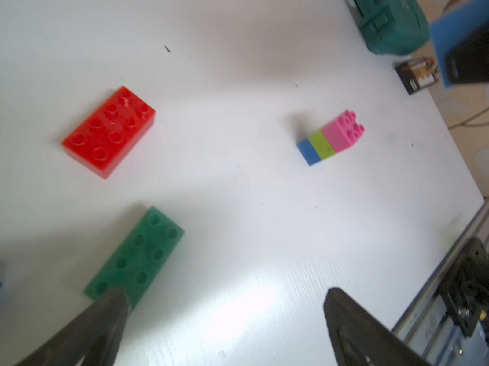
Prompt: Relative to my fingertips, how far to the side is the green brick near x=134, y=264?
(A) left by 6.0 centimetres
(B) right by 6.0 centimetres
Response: A

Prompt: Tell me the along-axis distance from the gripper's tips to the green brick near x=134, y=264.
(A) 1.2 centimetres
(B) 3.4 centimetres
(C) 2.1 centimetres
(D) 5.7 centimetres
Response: B

